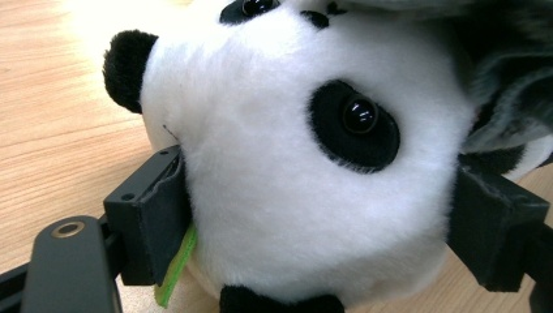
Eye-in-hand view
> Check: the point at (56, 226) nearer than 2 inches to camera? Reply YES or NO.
NO.
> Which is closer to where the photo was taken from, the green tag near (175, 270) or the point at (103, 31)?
The closer one is the green tag near (175, 270).
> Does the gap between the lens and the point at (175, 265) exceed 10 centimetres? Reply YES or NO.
NO.
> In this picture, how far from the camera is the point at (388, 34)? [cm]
Approximately 7.9 centimetres.
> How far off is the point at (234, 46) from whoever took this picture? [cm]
The camera is 8.3 centimetres from the point at (234, 46).
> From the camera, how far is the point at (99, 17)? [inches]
8.8 inches from the camera.
